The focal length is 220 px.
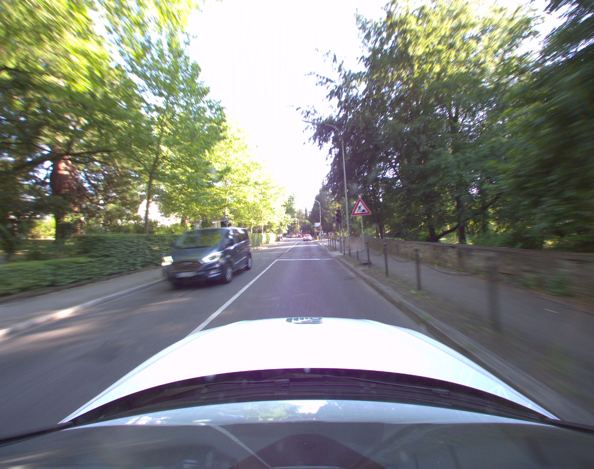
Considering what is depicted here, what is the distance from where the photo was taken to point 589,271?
3.78 meters

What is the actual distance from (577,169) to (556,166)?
5.24ft

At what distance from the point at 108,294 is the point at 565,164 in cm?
1250

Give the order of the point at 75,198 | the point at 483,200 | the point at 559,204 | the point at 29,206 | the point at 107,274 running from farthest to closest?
the point at 75,198 > the point at 29,206 > the point at 483,200 > the point at 107,274 > the point at 559,204

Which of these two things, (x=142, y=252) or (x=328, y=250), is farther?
(x=328, y=250)

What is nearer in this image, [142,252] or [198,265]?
[198,265]

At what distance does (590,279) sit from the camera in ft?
12.2

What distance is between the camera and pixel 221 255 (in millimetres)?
7674

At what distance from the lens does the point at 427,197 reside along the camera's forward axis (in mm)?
11753

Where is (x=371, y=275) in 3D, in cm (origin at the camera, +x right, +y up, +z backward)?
(238, -142, -747)

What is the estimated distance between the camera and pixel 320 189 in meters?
17.3

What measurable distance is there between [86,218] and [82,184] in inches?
196

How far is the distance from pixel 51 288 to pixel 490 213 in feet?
60.2

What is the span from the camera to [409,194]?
42.0ft

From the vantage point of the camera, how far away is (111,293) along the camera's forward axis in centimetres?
663

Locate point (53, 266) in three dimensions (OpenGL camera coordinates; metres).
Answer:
(-7.58, -1.02, -6.82)

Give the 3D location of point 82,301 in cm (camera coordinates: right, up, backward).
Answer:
(-582, -180, -593)

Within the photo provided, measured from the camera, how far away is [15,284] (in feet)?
20.7

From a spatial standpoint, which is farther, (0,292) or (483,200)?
(483,200)

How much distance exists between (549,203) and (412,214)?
28.3 feet

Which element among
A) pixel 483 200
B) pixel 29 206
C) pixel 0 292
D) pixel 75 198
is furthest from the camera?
pixel 75 198

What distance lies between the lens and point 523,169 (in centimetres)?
596

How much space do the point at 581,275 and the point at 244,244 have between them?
938 cm
